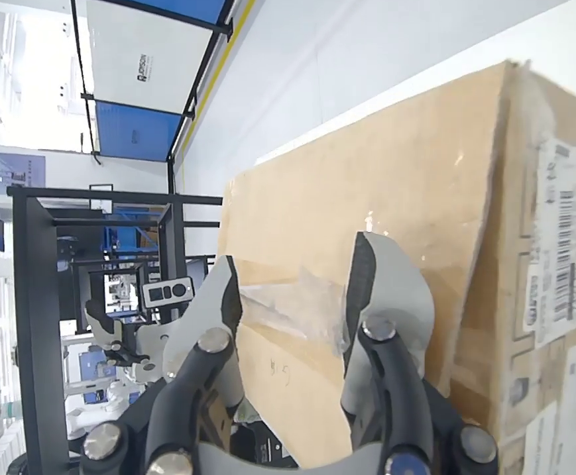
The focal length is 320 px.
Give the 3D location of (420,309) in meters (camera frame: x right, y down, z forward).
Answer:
(0.037, 0.022, 0.090)

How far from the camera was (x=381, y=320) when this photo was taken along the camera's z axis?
0.09 m

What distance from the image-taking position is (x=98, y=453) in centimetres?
6.6

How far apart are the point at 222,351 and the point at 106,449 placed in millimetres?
30

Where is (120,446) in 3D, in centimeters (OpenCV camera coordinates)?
(-3.6, 4.5, 6.7)

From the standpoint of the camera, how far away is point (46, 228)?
894 millimetres

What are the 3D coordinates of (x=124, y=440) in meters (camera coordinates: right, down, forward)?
(-0.036, 0.044, 0.068)

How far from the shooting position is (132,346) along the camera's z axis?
337 mm

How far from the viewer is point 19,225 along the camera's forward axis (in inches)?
28.02

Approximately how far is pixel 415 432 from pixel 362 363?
0.069 ft

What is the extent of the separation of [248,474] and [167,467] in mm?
16

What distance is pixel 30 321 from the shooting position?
0.72 m

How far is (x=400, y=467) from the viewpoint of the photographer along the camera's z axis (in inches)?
2.30

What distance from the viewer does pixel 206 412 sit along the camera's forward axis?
0.07m

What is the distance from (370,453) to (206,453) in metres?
0.03

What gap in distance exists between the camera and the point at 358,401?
0.272ft

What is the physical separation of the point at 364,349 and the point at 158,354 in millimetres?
327
